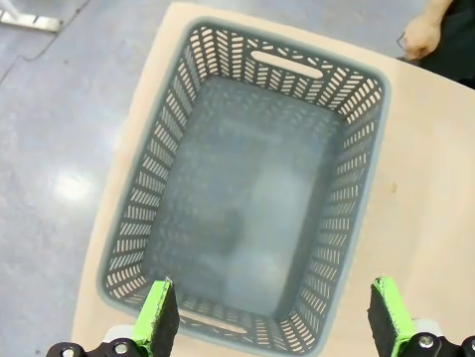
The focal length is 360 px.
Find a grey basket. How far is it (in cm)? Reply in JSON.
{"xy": [244, 196], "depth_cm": 45.1}
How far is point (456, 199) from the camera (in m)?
0.469
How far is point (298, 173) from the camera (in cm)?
45.8
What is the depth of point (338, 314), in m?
0.439
